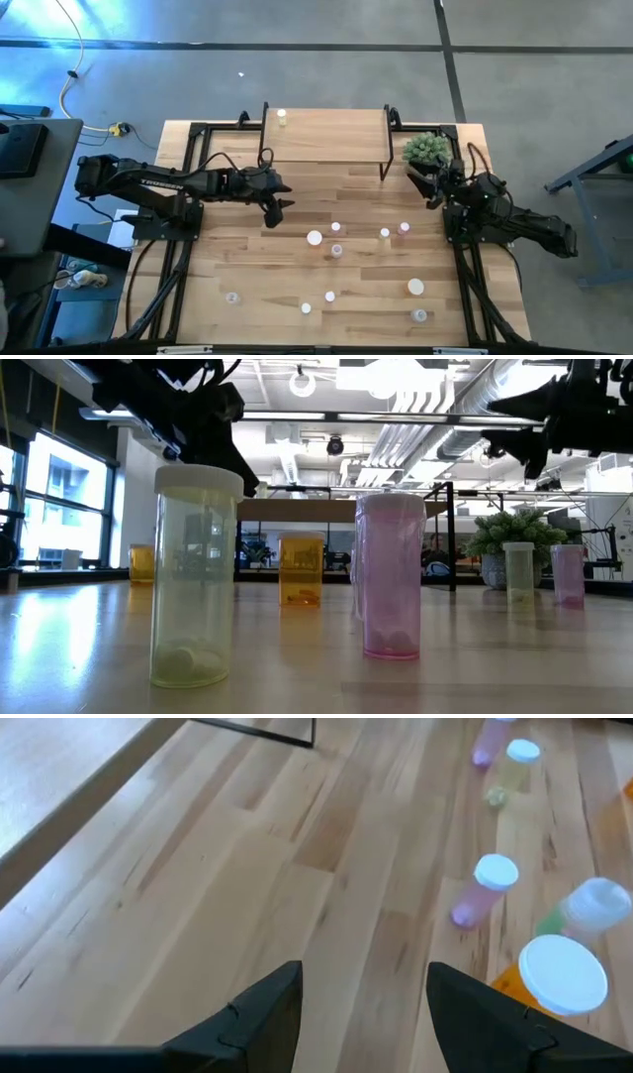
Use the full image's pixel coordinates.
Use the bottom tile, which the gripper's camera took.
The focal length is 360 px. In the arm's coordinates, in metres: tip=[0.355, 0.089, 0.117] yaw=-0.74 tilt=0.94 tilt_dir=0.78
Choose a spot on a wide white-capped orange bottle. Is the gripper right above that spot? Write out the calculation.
Wide white-capped orange bottle: pixel (550, 978)
Going straight down, the gripper lands at: (342, 1064)
Gap right in the picture ~ 0.106 m
Gap up in the picture ~ 0.032 m
Picture right, in the arm's axes = (cos(yaw), sin(yaw)) = (cos(-0.74), sin(-0.74)) = (0.738, -0.674)
Picture up, in the arm's axes = (-sin(yaw), cos(yaw)) = (0.674, 0.738)
Move = gap right * picture right + gap up * picture up = 0.106 * (0.738, -0.674) + 0.032 * (0.674, 0.738) = (0.100, -0.048) m
Target = tip + move = (0.355, 0.089) + (0.100, -0.048) = (0.455, 0.041) m
Length of the move = sqrt(0.100**2 + (-0.048)**2) = 0.111 m
Lined up (within 0.02 m)? 0.111 >= 0.02, so no
